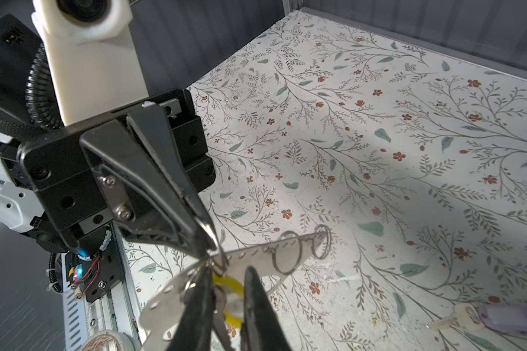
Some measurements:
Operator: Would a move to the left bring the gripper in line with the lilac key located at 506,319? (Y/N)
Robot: N
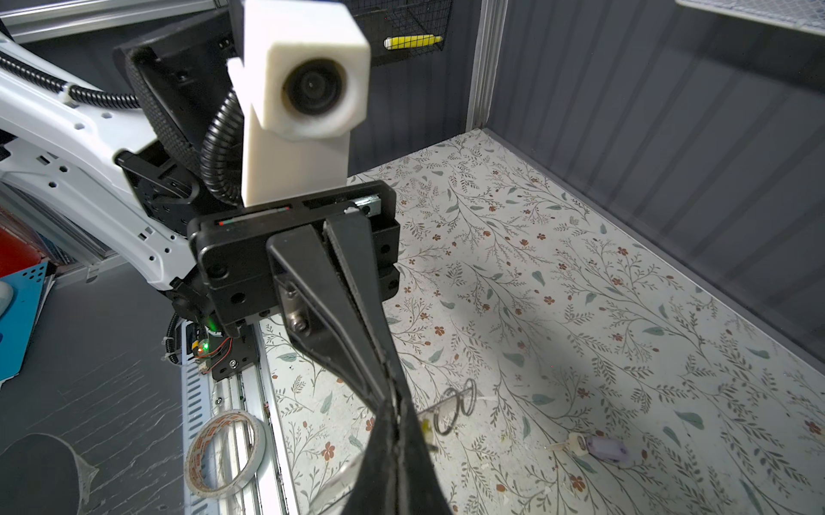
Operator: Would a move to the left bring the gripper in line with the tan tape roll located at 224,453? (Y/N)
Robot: Y
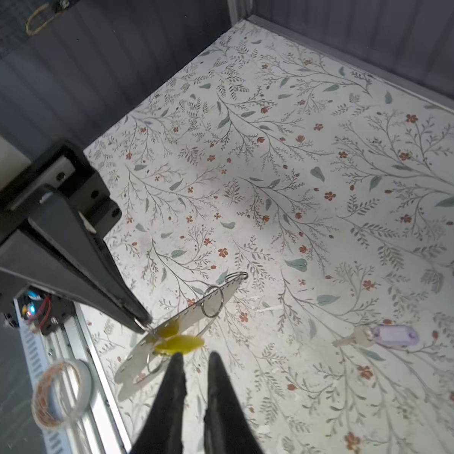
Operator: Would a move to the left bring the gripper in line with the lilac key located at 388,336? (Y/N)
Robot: N
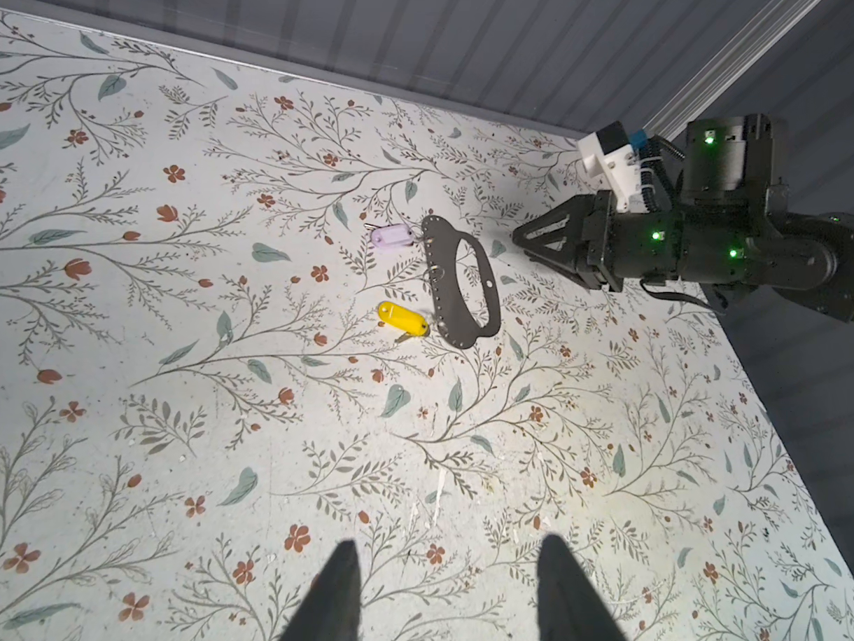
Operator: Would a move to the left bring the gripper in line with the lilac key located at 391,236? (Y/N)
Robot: Y
